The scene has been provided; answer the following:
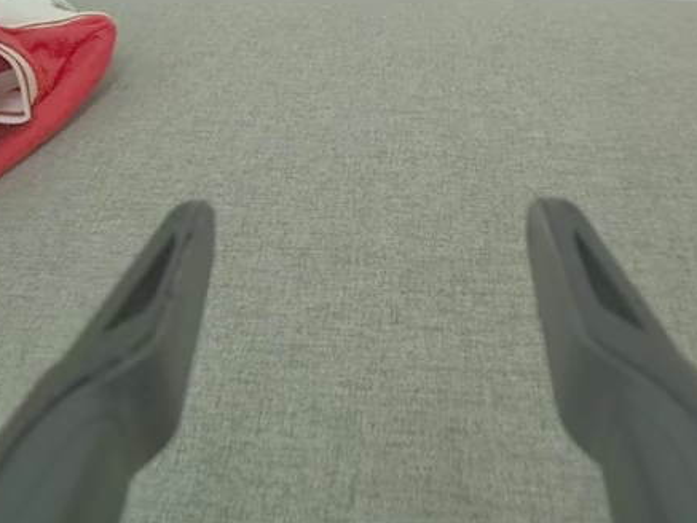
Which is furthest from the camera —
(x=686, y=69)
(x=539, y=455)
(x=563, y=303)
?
(x=686, y=69)

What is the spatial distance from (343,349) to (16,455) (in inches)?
6.51

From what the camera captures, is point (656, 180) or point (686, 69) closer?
point (656, 180)

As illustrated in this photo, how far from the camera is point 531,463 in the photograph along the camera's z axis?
0.207m

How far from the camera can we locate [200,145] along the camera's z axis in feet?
1.021

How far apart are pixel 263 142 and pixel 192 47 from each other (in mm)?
104

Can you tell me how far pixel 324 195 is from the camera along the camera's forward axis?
0.934 ft

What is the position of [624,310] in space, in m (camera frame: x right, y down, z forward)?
(0.033, 0.006, 0.093)

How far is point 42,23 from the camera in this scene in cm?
35.0

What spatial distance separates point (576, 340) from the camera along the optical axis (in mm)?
90

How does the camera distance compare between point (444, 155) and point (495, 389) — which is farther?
point (444, 155)

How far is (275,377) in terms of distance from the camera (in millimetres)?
228

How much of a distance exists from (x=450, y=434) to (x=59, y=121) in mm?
211

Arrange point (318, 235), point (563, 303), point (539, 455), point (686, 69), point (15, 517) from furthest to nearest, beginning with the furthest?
point (686, 69) > point (318, 235) > point (539, 455) > point (563, 303) > point (15, 517)

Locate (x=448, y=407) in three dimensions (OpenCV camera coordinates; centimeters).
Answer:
(2.8, 4.1, 21.9)

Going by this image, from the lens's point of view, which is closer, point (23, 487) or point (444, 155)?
point (23, 487)

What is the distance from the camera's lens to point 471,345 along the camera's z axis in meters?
0.233

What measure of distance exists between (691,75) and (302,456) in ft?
0.863

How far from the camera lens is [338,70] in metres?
0.359

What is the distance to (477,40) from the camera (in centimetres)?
38.5

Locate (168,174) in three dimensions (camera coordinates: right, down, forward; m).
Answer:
(-0.070, -0.034, 0.296)

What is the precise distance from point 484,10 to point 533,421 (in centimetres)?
27.8

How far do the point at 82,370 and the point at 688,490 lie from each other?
0.060 metres
